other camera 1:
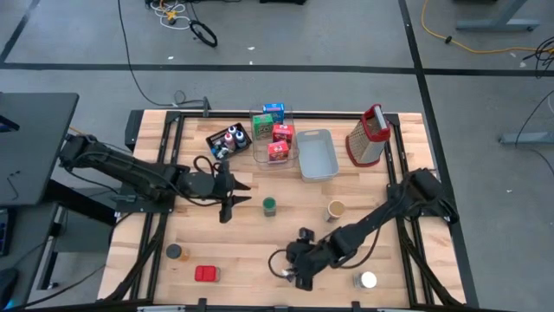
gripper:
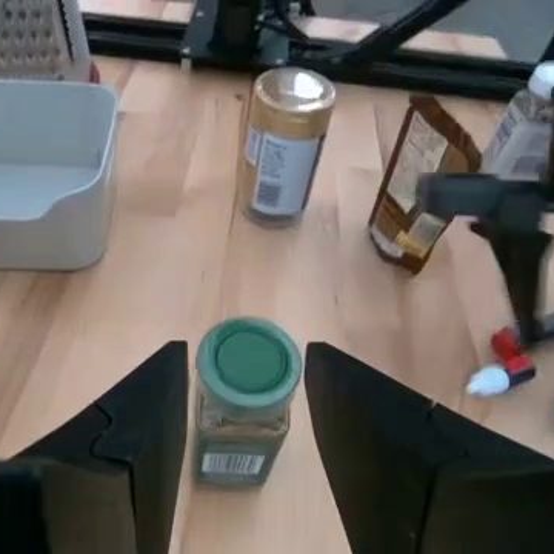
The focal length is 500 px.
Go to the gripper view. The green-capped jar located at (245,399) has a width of 4 centimetres.
